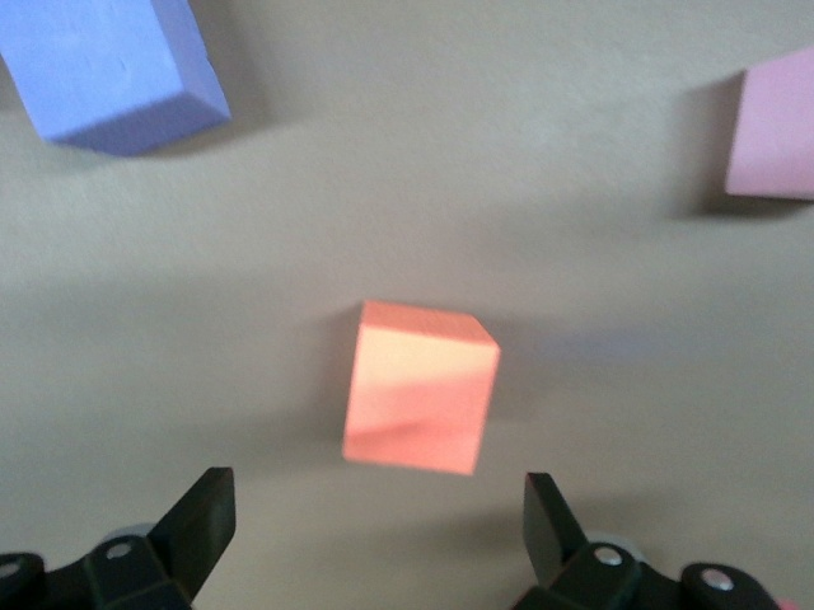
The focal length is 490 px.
<question>Is the orange block at a distance of less than 11 cm from the tips of the gripper fingers? Return JSON.</question>
<answer>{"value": true}</answer>
